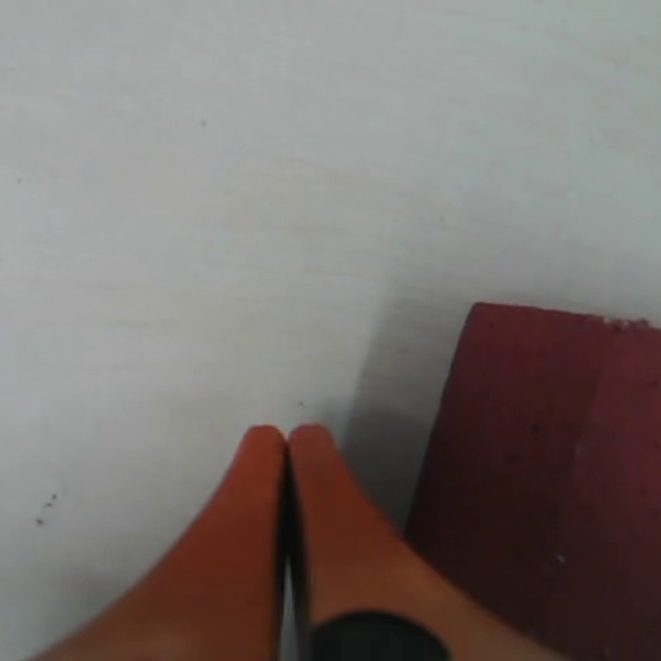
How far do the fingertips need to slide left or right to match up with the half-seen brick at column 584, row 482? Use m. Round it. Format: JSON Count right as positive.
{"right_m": 0.05}
